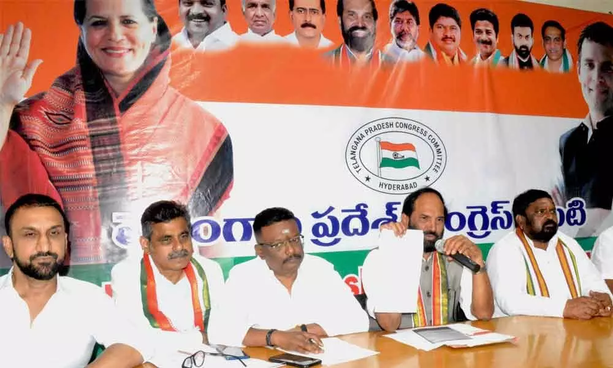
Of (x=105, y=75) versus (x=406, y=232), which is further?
(x=105, y=75)

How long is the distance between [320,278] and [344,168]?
3.22 ft

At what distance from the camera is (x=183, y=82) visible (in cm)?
345

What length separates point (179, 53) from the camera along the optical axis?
136 inches

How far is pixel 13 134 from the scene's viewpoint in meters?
3.21

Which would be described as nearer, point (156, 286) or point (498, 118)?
point (156, 286)

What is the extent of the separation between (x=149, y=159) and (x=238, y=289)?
1.10m

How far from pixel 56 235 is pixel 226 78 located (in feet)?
5.30

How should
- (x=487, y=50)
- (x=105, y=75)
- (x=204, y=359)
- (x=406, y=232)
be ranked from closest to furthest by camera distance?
1. (x=204, y=359)
2. (x=406, y=232)
3. (x=105, y=75)
4. (x=487, y=50)

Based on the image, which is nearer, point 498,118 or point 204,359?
point 204,359

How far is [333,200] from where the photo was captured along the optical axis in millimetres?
3764

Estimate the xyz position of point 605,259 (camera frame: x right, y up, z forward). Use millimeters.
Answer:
(2292, -576, 3975)

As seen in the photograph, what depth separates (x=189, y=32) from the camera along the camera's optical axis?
347cm

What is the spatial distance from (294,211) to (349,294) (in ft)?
2.81

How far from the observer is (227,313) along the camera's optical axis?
9.11 feet

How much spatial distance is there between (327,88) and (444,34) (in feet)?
3.65

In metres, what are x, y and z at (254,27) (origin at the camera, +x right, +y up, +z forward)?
(-0.36, 1.08, 3.59)

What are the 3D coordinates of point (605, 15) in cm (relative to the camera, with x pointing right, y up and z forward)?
(268, 151, 464)

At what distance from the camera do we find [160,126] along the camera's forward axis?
3422 millimetres

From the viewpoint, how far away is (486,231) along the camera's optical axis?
4230mm

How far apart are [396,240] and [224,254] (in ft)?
4.43

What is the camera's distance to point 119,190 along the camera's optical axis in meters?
3.36

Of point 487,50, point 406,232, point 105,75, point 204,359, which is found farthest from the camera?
point 487,50
